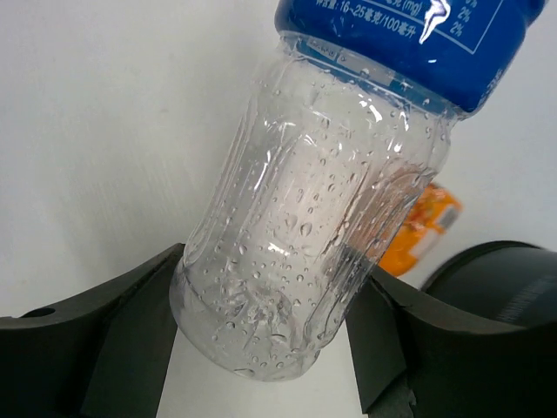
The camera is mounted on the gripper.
1. distance camera the point at <62, 296>
about 29.8 centimetres
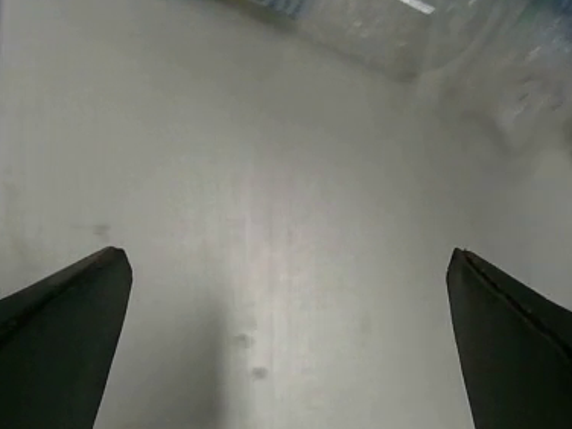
2. distance camera the point at <543, 187>
about 31.0 centimetres
